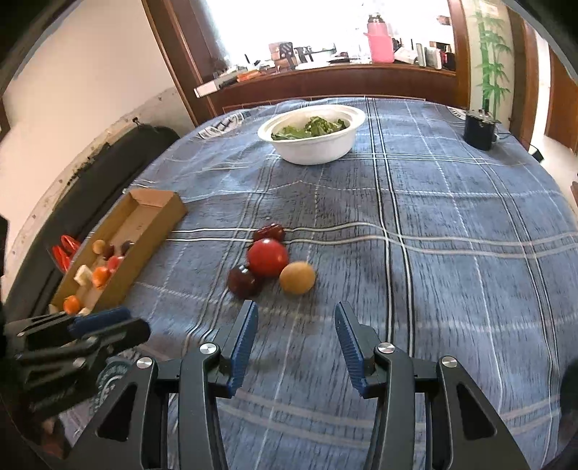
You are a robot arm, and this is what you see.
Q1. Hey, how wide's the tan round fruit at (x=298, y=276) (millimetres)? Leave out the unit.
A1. 27

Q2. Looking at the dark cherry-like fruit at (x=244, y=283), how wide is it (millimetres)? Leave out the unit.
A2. 29

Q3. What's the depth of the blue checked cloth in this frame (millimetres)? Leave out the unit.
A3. 163

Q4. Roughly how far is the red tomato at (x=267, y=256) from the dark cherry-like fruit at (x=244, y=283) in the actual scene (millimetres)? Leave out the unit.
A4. 29

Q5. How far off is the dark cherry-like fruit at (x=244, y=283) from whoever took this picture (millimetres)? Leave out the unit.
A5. 175

